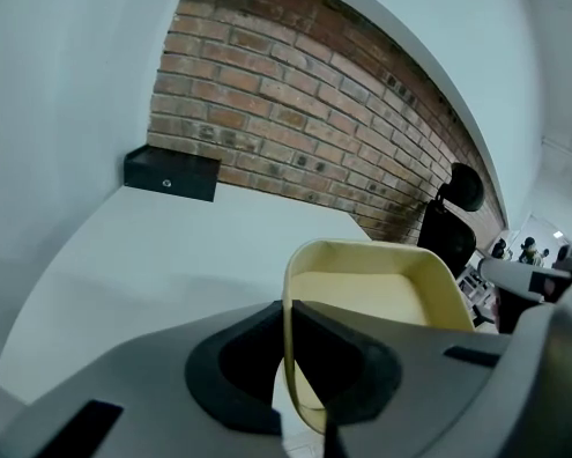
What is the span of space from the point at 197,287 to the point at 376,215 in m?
0.857

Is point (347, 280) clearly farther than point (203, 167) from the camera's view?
No

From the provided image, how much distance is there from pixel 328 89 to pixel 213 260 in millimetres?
589

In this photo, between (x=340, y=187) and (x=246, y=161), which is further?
(x=340, y=187)

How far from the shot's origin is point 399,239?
103.5cm

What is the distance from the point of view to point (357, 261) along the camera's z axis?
0.149 meters

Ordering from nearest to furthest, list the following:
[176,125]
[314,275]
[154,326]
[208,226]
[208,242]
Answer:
[314,275] → [154,326] → [208,242] → [208,226] → [176,125]

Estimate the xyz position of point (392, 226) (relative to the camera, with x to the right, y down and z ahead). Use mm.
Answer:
(619, -11, 929)

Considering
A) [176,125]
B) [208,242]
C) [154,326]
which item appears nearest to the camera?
[154,326]

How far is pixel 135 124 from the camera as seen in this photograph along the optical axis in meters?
0.330

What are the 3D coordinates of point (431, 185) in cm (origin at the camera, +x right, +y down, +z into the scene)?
(85.1, -24.1, 83.0)

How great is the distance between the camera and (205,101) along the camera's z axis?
39.6 cm

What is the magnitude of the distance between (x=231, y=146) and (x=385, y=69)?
614 millimetres

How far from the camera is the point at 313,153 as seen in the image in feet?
1.875

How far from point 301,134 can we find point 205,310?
0.545 m

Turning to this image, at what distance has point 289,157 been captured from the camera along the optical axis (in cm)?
56.2

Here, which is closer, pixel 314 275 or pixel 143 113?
pixel 314 275

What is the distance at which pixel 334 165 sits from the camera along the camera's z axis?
62.0 cm

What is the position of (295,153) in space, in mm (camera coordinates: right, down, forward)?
(32, -256, 557)

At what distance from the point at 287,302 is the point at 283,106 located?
548mm

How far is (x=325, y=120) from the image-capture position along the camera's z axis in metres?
0.513

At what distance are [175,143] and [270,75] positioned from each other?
0.352 meters

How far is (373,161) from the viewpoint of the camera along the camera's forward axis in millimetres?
650
